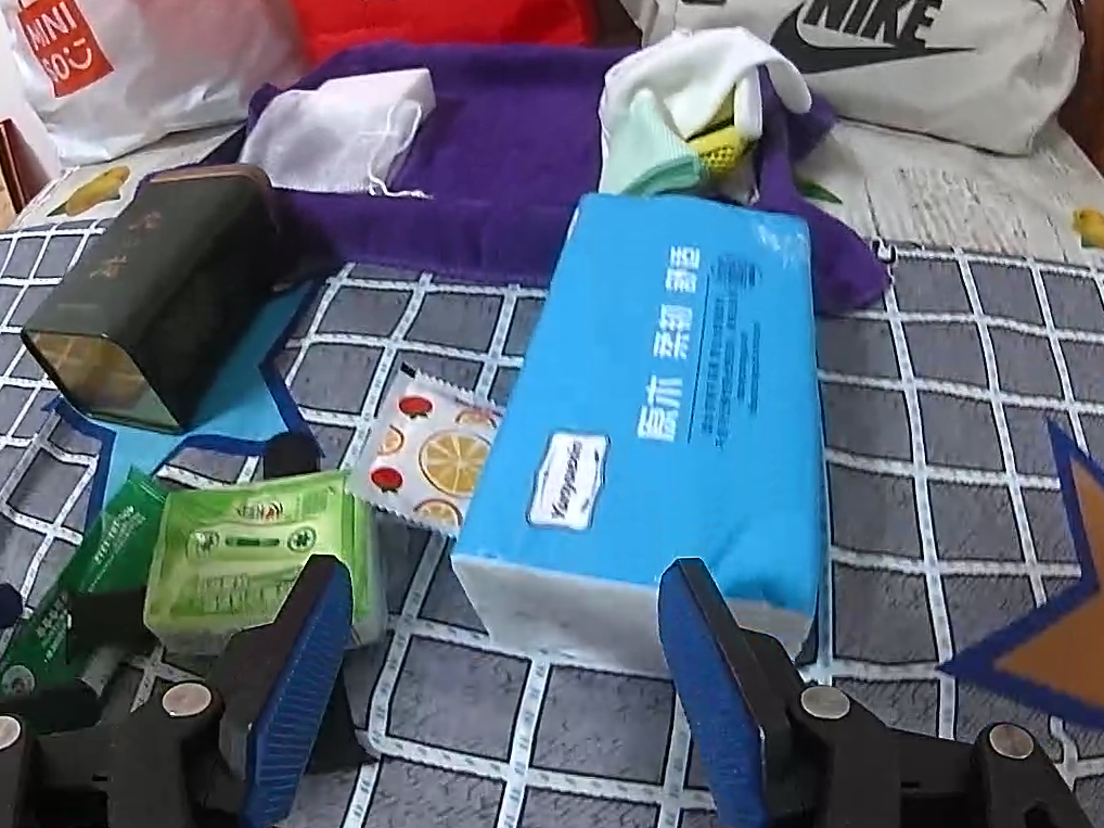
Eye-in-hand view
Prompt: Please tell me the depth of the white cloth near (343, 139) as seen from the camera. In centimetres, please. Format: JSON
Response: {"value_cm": 37.6}

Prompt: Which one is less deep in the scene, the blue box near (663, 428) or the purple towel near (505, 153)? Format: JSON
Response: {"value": "blue box"}

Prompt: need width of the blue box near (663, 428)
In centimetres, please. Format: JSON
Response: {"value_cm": 8.4}

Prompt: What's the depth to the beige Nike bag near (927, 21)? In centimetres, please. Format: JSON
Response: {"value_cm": 31.1}

